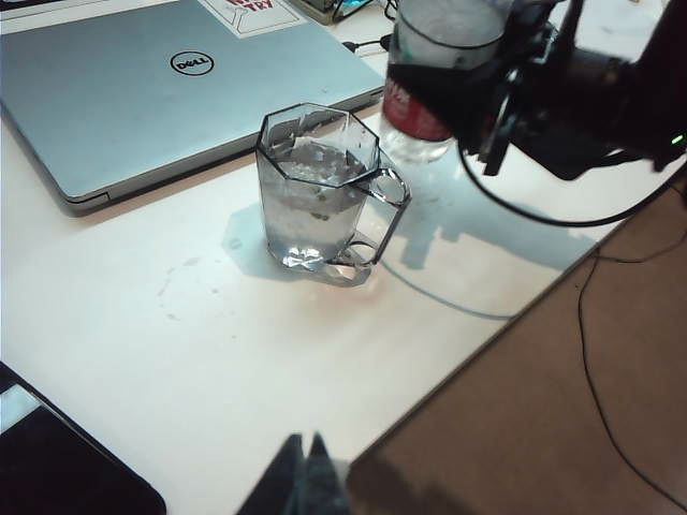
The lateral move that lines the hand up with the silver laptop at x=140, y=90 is 0.18 metres to the left.
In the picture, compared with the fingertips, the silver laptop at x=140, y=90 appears higher.
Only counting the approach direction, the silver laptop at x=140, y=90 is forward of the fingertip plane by 0.39 metres.
